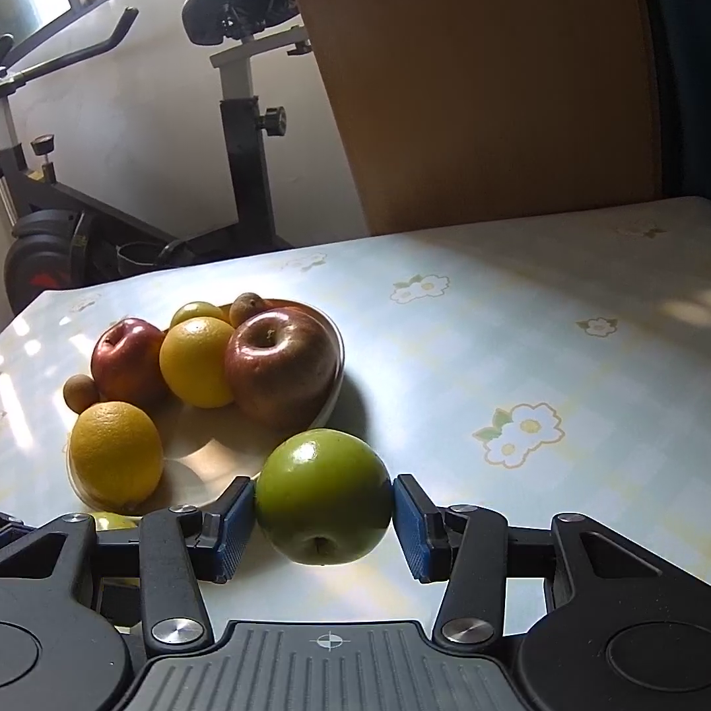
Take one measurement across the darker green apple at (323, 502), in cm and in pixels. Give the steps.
Real span ≈ 3.9 cm
Edge pixels: (320, 429), (327, 565)
Span in pixels = √((327 − 320)² + (565 − 429)²) = 136 px
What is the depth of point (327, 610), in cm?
19.8
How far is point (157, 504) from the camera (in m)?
0.271
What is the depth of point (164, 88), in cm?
100.2
